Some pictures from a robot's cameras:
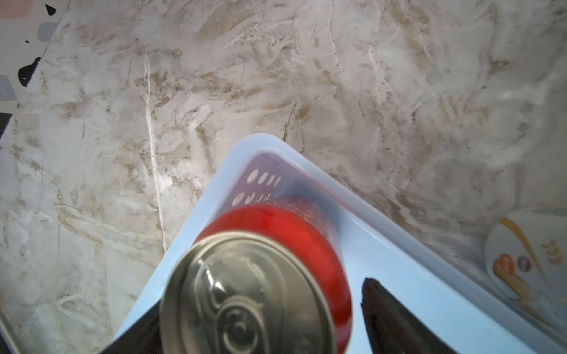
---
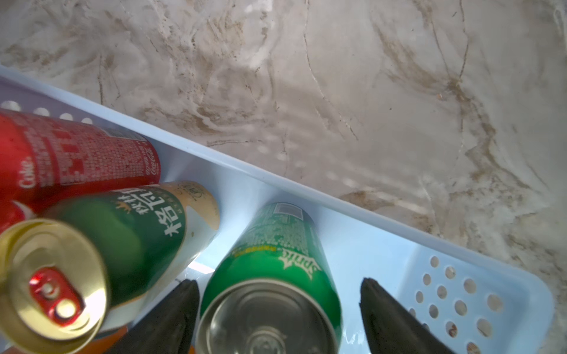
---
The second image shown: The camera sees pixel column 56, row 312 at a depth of eight centimetres.
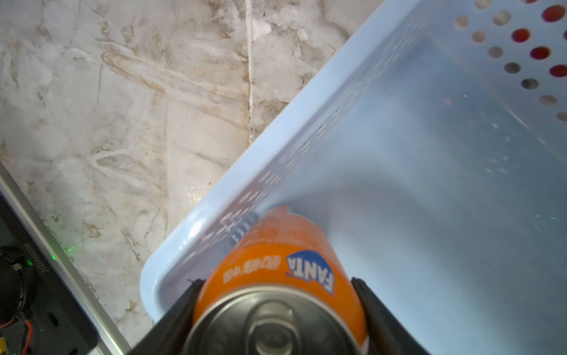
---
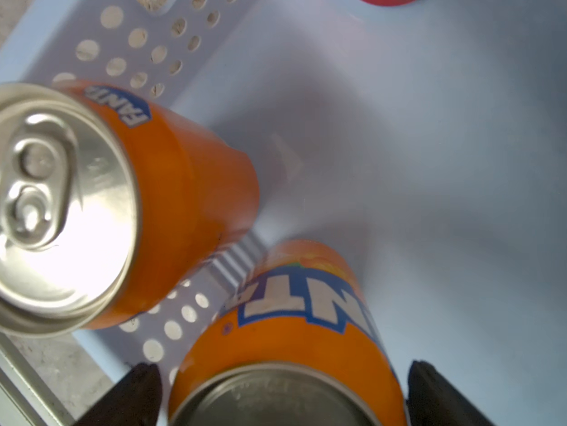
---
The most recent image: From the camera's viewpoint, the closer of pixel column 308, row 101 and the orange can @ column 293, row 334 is the orange can @ column 293, row 334.
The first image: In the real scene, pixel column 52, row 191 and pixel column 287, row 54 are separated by thirty-two centimetres, point to point.
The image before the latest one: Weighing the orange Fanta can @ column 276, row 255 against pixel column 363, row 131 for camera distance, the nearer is the orange Fanta can @ column 276, row 255.
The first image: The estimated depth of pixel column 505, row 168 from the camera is fourteen centimetres.
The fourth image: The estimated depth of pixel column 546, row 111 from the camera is fifteen centimetres.
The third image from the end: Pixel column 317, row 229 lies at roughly eighteen centimetres from the camera.
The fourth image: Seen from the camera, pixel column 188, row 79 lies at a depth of seventeen centimetres.
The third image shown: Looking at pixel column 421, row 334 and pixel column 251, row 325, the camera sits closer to pixel column 251, row 325.
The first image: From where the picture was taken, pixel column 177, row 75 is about twenty-one centimetres away.
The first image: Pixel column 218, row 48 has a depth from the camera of twenty centimetres.
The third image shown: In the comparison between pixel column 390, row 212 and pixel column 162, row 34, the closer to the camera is pixel column 390, row 212.
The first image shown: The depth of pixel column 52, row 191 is twenty-five centimetres.
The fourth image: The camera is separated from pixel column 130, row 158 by seven centimetres.
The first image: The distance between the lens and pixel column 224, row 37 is twenty centimetres.
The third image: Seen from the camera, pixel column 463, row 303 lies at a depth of fifteen centimetres.
